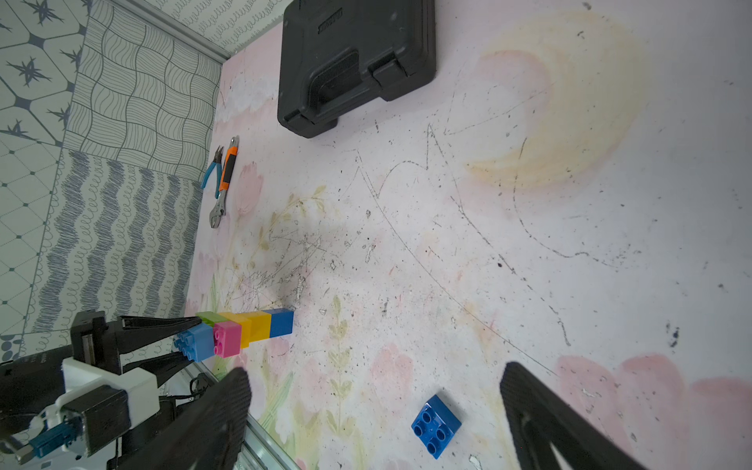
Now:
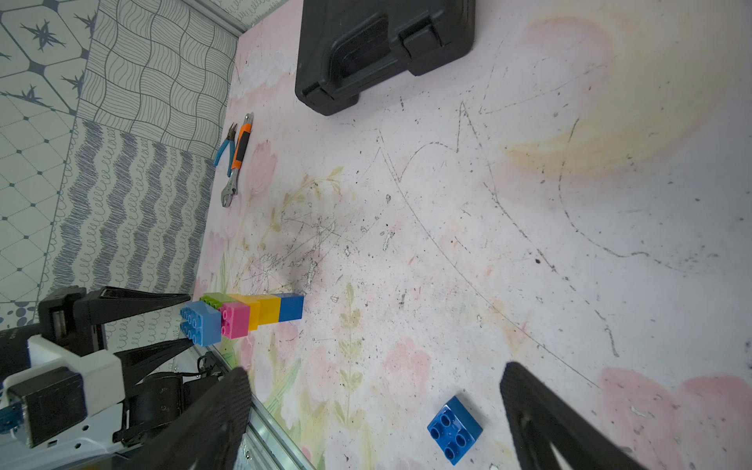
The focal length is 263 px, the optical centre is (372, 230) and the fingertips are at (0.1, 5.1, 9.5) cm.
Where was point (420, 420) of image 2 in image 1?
[405, 421]
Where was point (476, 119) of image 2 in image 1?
[441, 139]
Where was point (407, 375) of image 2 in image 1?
[393, 378]
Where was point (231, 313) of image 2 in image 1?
[223, 332]
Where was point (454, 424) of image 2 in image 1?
[434, 420]
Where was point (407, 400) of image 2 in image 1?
[394, 402]
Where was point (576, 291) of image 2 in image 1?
[533, 289]
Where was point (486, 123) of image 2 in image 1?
[450, 143]
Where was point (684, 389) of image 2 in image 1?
[622, 369]
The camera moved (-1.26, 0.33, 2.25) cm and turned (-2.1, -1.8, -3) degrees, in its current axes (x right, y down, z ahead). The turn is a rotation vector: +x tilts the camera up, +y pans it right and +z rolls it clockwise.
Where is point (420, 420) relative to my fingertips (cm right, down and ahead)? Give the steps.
In image 1: (405, 421)
Lens distortion: small, but non-square pixels can throw off triangulation
Estimated depth ≈ 26.0 cm
Right of the camera ≈ 4.7 cm
Down from the camera ≈ 17.6 cm
Offset = (right, down, depth) − fingertips = (4.7, 17.6, 26.0) − (0.1, 5.1, 9.5) = (4.6, 12.5, 16.5) cm
Between the fingers? no
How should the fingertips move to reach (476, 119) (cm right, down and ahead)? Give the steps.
In image 1: (441, 139)
Lens distortion: small
Without the rotation = (441, 139) rotated by (2.1, 1.8, 3) degrees = (456, 131)
Shift in x = 456 − 476 = -20 px
Pixels from centre = 456 − 372 = 84 px
Depth = (focal length × move right − pixels from centre × move ahead) ÷ shift = (263 × (-1.26) − 84 × 2.25) ÷ (-20) = (-331.38 − 189) ÷ (-20) = -520.38 ÷ (-20) = 26.0 cm
Right of the camera ≈ 10.2 cm
Down from the camera ≈ -10.2 cm
Offset = (right, down, depth) − fingertips = (10.2, -10.2, 26.0) − (0.1, 5.1, 9.5) = (10.1, -15.3, 16.5) cm
Between the fingers? no
